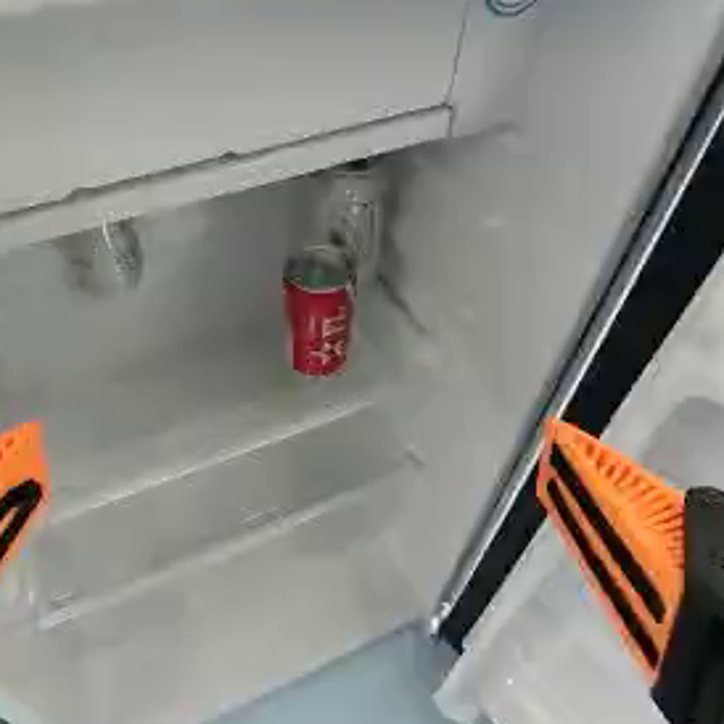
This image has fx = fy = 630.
Is the red can seen at x=318, y=276 narrower than 10 centimeters or not?
1) No 2) Yes
Answer:
2
Express, in the camera's frame, the shift needed to bring the silver can seen at x=352, y=194 to the location of the red can seen at x=318, y=276: left/right, up/down, forward/back.
1) right: 2.7 centimeters / down: 6.3 centimeters / back: 1.0 centimeters 2) left: 2.7 centimeters / up: 6.3 centimeters / back: 1.0 centimeters 3) right: 2.7 centimeters / up: 6.3 centimeters / back: 1.0 centimeters 4) left: 2.7 centimeters / down: 6.3 centimeters / back: 1.0 centimeters
Answer:
4
